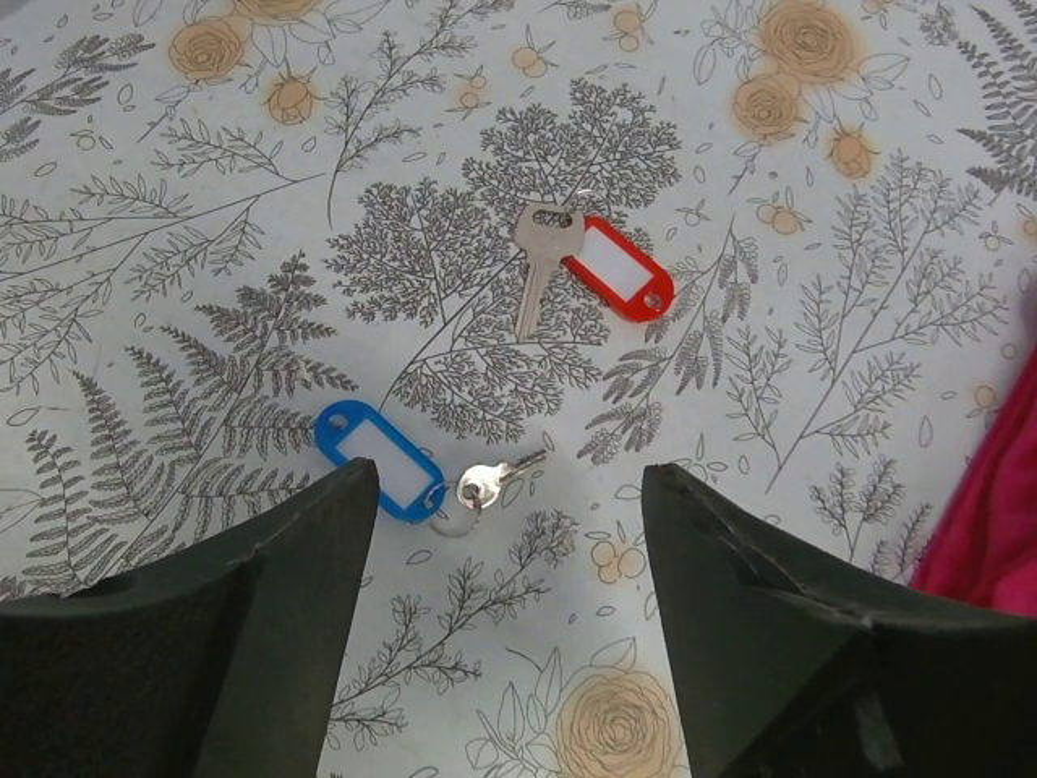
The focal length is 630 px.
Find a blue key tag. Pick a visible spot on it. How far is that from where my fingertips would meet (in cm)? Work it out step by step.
Where the fingertips would meet: at (506, 476), depth ≈ 14.9 cm
Blue key tag: at (350, 430), depth ≈ 20.4 cm
Forward = object depth − fingertip depth = 20.4 − 14.9 = 5.5 cm
Right of the fingertips ≈ -5.2 cm
Down from the fingertips ≈ -0.8 cm
Distance = √(forward² + right² + down²) = √(5.5² + (-5.2)² + (-0.8)²) = 7.6 cm
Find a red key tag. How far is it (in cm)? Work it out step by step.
Pixel: (632, 282)
Opposite edges: (585, 242), (664, 312)
Size in the image = √((664 − 585)² + (312 − 242)²) = 106 px
Physical size ≈ 3.8 cm
Depth = focal length × physical size / size in the image = 630 × 3.8 / 106 = 22.6 cm
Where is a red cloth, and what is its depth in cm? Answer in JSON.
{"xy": [981, 558], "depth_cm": 20.3}
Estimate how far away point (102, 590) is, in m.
0.072
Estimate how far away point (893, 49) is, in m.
0.269
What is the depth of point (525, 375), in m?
0.218
